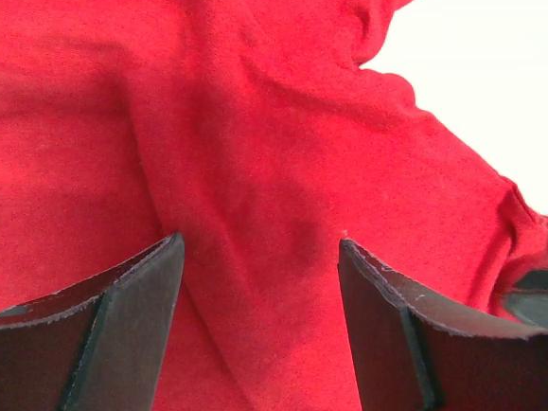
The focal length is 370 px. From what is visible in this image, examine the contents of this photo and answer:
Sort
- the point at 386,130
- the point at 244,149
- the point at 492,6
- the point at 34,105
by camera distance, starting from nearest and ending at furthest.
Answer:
1. the point at 34,105
2. the point at 244,149
3. the point at 386,130
4. the point at 492,6

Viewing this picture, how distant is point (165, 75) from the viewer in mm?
140

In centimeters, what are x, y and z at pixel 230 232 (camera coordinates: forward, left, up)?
(16.6, 1.9, -1.2)

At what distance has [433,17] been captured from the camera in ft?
0.654

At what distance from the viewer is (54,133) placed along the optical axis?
13.2cm

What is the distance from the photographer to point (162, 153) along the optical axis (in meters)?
0.144

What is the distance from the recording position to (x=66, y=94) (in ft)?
0.427

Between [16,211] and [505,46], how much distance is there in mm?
276

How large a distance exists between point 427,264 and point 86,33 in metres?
0.210

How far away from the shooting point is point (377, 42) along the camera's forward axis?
0.177m

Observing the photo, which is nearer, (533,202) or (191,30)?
(191,30)

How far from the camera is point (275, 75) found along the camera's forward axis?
0.520 feet

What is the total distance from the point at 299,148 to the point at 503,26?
0.163 metres

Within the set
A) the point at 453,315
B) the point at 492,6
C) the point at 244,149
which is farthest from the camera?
the point at 492,6

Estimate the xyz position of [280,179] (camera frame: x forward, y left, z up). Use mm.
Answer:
(171, -3, 12)

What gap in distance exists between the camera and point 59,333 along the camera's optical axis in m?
0.065

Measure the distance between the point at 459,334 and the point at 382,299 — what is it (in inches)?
1.26

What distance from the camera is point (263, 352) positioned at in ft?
0.592

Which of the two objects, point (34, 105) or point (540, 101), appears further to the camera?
point (540, 101)

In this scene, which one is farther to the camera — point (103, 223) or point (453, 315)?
point (103, 223)

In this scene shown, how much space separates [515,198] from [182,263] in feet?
0.717

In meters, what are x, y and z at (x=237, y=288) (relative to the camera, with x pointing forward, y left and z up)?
(0.169, 0.017, -0.038)

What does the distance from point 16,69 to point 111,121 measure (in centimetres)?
3.3
